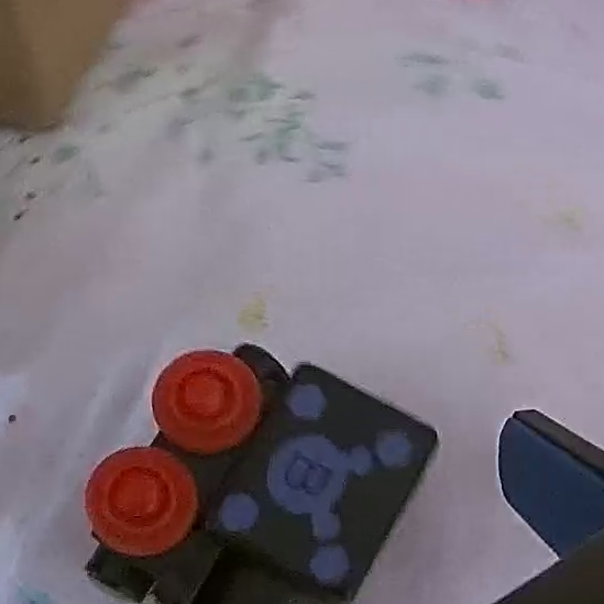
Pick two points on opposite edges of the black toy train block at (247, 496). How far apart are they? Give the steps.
Actual size ~ 4.3 cm
Opposite edges: (151, 444), (373, 564)
Size in pixels = sqrt((373 - 151)**2 + (564 - 444)**2) = 252 px
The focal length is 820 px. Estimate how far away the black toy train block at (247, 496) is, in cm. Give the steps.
Distance from the camera = focal length * actual size / size in pixels = 820 * 4.3 / 252 = 14.0 cm
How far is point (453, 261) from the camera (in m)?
0.181
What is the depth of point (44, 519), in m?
0.154
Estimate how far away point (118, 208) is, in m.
0.194
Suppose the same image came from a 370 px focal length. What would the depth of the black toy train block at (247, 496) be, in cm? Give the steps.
Distance from the camera = focal length * actual size / size in pixels = 370 * 4.3 / 252 = 6.3 cm
